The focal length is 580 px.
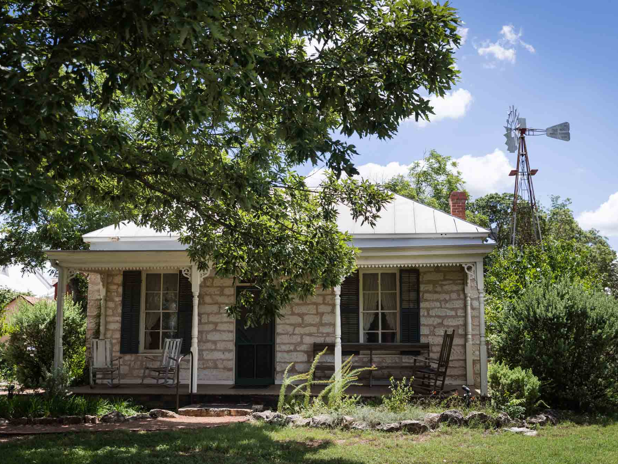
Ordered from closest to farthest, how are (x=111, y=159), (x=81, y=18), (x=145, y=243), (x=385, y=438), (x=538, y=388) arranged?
1. (x=81, y=18)
2. (x=111, y=159)
3. (x=385, y=438)
4. (x=538, y=388)
5. (x=145, y=243)

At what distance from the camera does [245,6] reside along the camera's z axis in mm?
5735

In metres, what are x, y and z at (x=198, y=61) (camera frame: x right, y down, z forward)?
(-0.85, -1.31, 4.46)

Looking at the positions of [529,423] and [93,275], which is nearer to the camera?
[529,423]

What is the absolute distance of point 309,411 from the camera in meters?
9.31

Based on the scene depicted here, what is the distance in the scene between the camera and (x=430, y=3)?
202 inches

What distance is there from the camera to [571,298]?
1013 centimetres

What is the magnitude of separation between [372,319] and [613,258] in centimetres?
2827

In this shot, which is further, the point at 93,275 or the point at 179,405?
the point at 93,275

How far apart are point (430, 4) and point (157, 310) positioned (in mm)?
9176

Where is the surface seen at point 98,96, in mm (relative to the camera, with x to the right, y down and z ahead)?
(-2200, -1412, 6071)

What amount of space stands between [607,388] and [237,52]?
8.44 metres

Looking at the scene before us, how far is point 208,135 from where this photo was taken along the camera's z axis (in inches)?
262

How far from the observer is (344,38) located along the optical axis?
5.95 m

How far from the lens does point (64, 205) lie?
7791 mm

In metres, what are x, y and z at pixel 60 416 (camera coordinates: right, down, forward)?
(-3.87, 2.87, 9.04)

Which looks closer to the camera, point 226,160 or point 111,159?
point 111,159

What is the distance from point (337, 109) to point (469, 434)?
519 cm

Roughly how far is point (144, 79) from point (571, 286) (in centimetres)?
887

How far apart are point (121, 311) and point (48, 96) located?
8551mm

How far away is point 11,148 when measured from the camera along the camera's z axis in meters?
4.27

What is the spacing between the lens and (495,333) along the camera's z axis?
13.6m

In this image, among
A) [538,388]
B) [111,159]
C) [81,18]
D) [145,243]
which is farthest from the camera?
[145,243]
